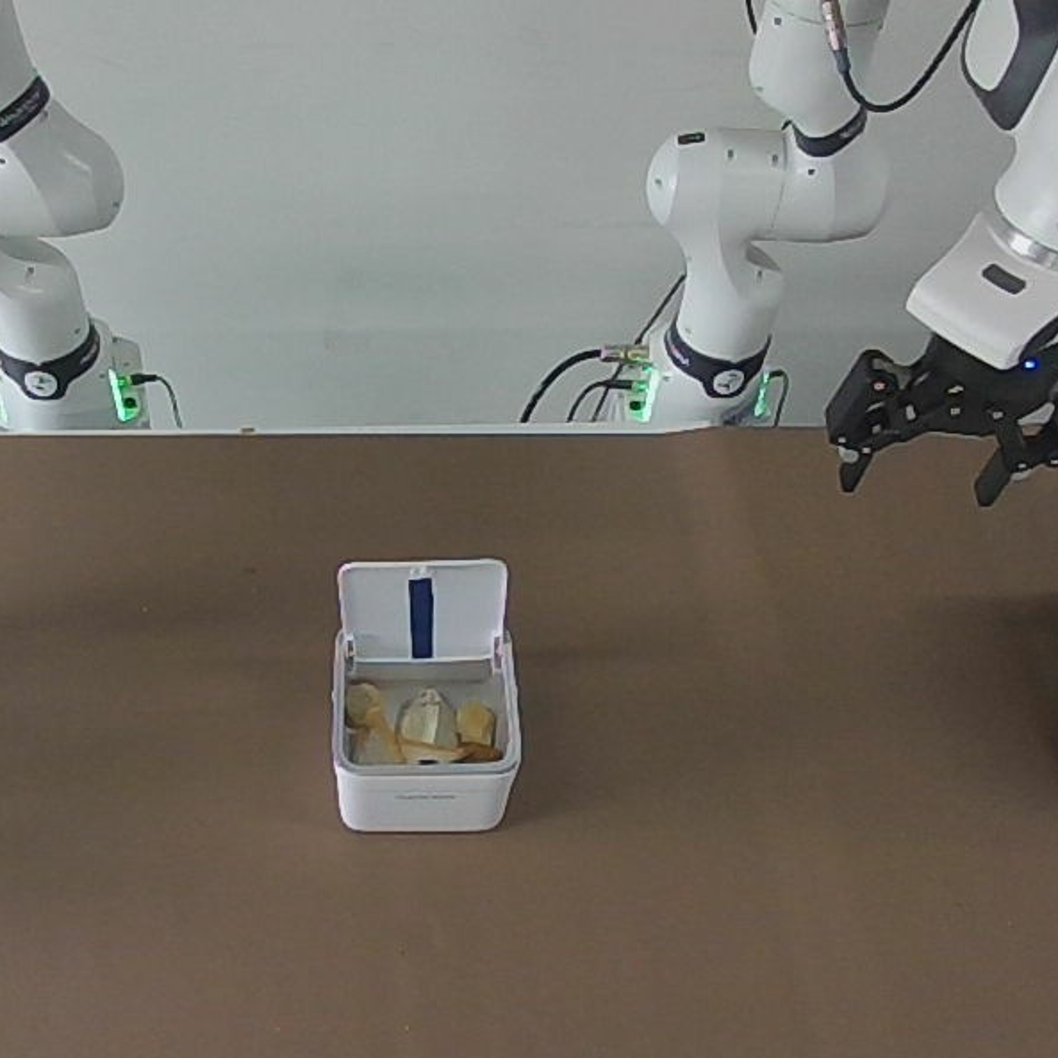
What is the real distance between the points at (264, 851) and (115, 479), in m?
0.48
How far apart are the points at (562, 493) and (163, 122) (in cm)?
88.2
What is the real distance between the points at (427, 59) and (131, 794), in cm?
114.1
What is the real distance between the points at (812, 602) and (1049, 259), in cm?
58.1
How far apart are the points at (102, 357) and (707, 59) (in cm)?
95.3
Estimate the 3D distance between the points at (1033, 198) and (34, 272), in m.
0.98
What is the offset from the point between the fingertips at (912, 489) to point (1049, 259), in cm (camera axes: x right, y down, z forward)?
-2.2, -9.0, -19.3
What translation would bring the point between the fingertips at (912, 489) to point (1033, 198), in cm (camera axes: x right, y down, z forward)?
-3.3, -11.8, -19.9
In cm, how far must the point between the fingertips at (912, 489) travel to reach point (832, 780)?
33.6
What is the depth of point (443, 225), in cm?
175.9
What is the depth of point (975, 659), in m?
1.07
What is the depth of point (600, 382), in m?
1.45
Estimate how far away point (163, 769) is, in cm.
99.0
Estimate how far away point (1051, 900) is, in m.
0.93
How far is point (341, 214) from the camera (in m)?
1.72
